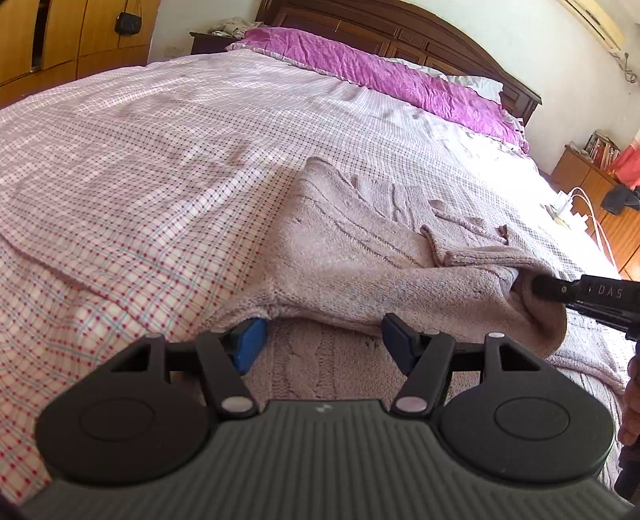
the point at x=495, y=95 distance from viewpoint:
1.6 meters.
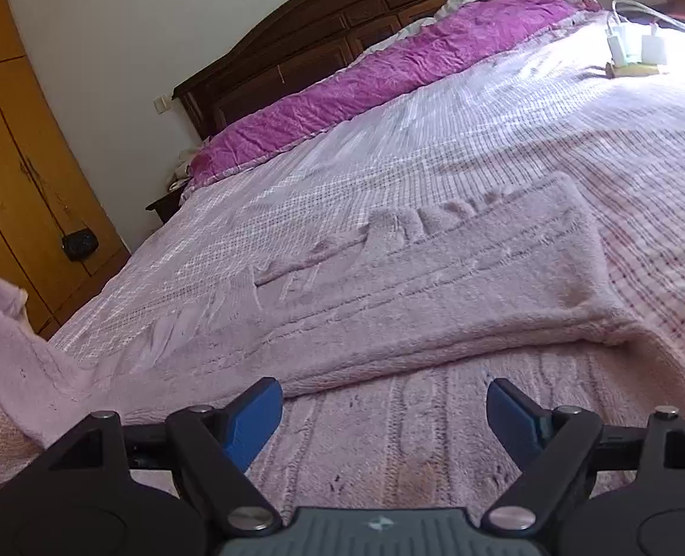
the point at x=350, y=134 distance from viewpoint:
1.1 meters.
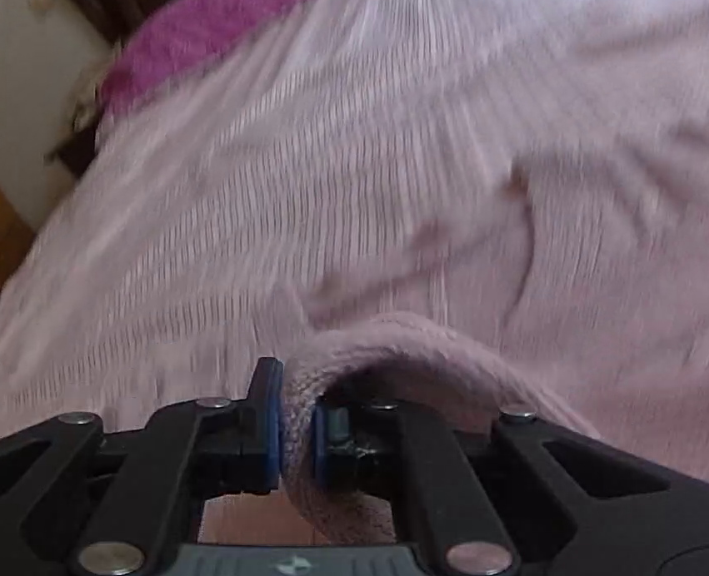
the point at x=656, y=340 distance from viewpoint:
0.2 meters.
